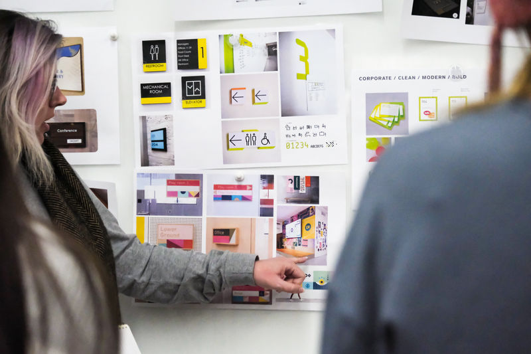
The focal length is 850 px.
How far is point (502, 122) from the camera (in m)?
1.08
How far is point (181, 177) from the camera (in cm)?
193.5
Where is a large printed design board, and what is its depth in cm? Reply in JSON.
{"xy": [239, 98], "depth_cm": 192.1}
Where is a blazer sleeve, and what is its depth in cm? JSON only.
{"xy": [172, 267], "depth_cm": 184.5}
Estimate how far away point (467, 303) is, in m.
1.08
